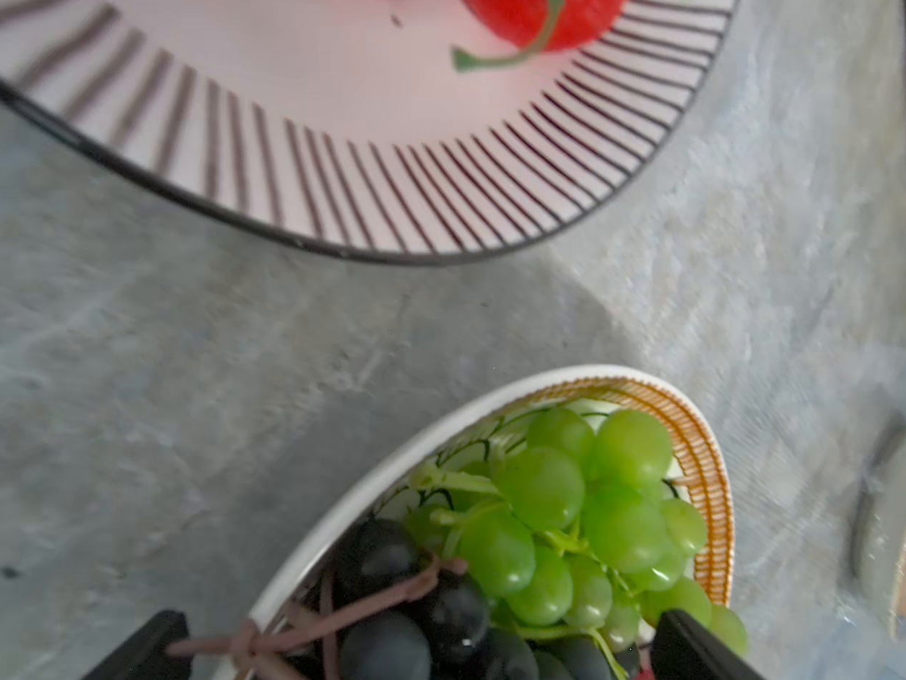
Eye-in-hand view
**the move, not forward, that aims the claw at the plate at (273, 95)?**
Left 29 millimeters and up 87 millimeters.

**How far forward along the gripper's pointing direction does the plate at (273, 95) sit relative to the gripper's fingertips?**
~42 millimeters.

